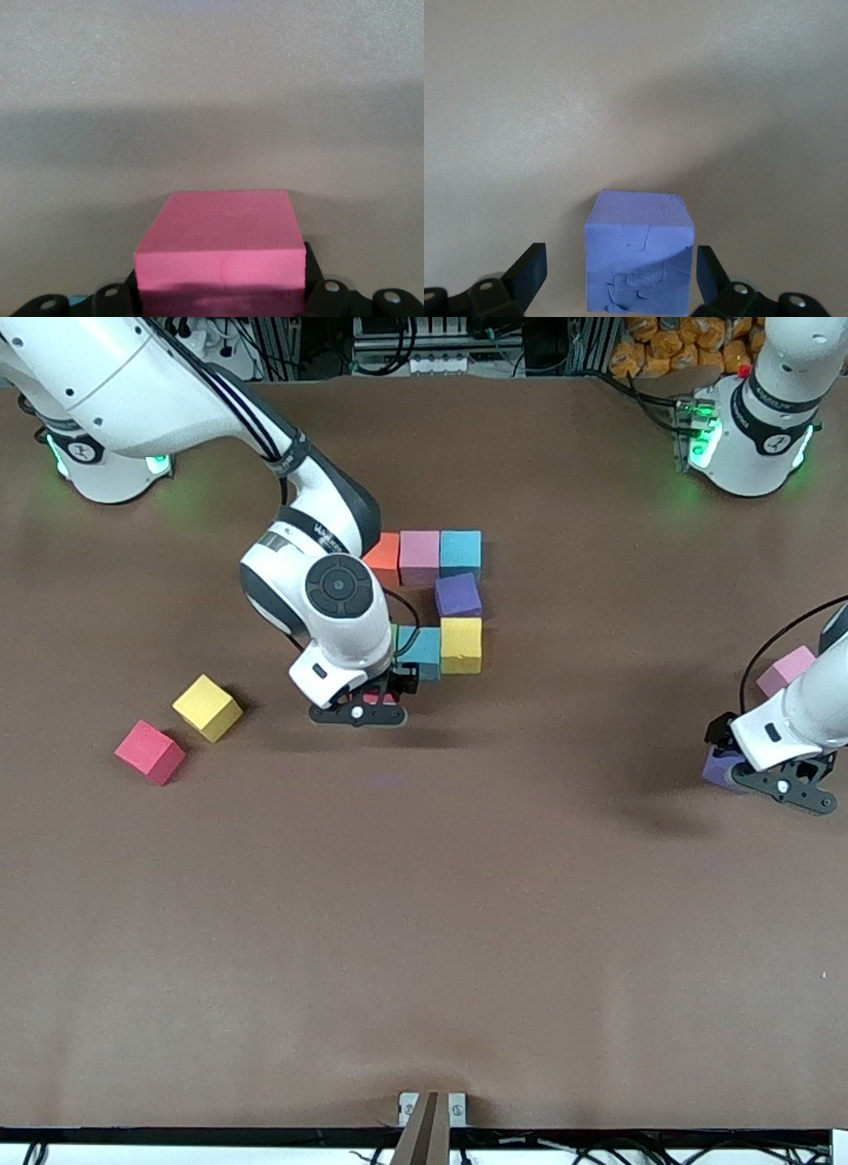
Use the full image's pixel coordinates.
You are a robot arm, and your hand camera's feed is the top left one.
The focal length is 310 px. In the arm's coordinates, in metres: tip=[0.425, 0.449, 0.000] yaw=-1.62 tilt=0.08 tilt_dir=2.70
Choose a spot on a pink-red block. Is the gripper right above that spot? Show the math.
Pink-red block: at (219, 255)
Going straight down, the gripper lands at: (231, 253)
Offset right in the picture: about 0.001 m
Offset up in the picture: about 0.030 m
Picture right, in the arm's axes = (cos(yaw), sin(yaw)) = (cos(-1.62), sin(-1.62)) = (-0.049, -0.999)
Picture up, in the arm's axes = (-sin(yaw), cos(yaw)) = (0.999, -0.049)
Move = offset right * picture right + offset up * picture up = 0.001 * (-0.049, -0.999) + 0.030 * (0.999, -0.049) = (0.030, -0.002) m
Goal = tip + move = (0.425, 0.449) + (0.030, -0.002) = (0.455, 0.447) m
Distance to move = sqrt(0.030^2 + (-0.002)^2) = 0.030 m
Lined up (within 0.02 m)? 0.030 >= 0.02, so no
